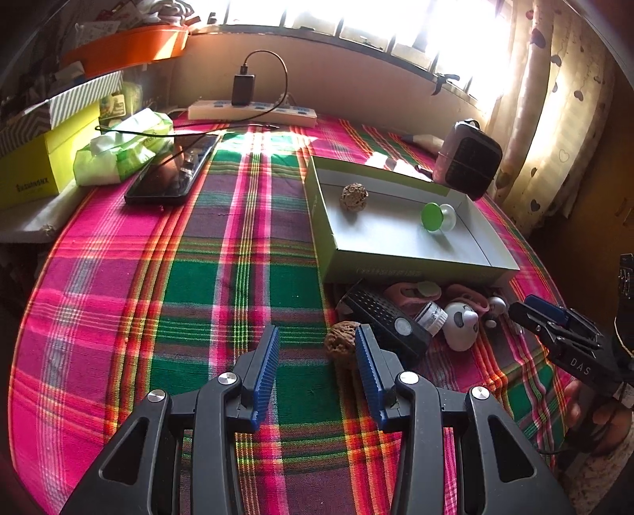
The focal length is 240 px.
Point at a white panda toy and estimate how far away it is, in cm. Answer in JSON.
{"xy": [461, 326], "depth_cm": 16.4}
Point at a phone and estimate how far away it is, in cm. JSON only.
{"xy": [166, 181], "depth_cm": 21.0}
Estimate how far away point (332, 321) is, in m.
0.165
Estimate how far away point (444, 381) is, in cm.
15.0
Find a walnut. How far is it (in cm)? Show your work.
Location: (340, 338)
Endpoints: (340, 365), (342, 321)
Apparent span = √((342 - 340)² + (365 - 321)²) = 44 px
True span ≈ 2.6 cm
Distance from the camera = focal length · true span / apparent span = 240 · 2.6 / 44 = 14.2 cm
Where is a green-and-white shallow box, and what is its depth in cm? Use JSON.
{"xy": [381, 242], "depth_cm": 23.0}
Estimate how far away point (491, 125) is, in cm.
45.8
